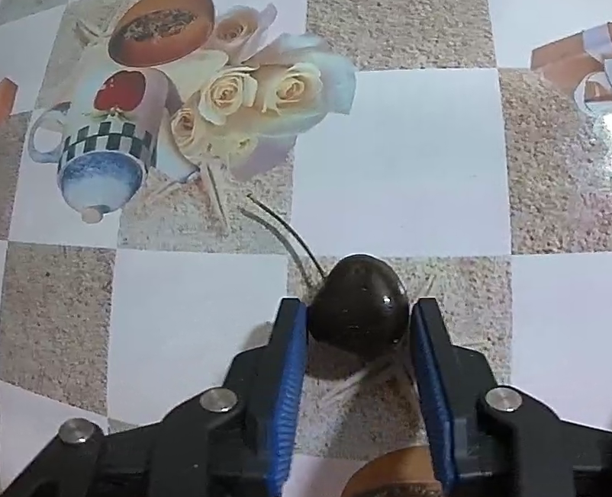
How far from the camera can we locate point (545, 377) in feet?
0.391

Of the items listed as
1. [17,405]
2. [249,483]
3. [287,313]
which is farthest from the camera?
[17,405]

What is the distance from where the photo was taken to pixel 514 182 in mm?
130

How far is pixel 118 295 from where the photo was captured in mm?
160

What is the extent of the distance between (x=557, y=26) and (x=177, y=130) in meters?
0.142

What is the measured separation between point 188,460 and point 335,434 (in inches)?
2.87

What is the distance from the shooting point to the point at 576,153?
12.5cm

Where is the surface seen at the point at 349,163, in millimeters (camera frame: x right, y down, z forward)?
(13, -26, 144)

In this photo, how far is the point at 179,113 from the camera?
16.4 centimetres

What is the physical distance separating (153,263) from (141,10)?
114 millimetres

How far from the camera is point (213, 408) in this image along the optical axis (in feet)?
0.267

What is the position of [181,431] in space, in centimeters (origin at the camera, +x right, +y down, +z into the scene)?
(-2.2, 3.2, 7.5)

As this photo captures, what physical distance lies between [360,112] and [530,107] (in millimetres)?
56

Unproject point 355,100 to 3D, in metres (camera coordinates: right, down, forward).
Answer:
(0.016, -0.048, 0.146)

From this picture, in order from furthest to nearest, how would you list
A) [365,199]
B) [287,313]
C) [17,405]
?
[17,405]
[365,199]
[287,313]

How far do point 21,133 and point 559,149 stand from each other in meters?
0.225

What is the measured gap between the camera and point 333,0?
0.155m

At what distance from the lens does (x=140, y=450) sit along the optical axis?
0.252 ft

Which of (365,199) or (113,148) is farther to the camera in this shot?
(113,148)

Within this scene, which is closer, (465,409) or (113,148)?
(465,409)

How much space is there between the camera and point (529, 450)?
65 millimetres

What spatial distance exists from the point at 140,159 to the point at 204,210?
0.117 feet

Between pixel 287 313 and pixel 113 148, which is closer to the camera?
pixel 287 313
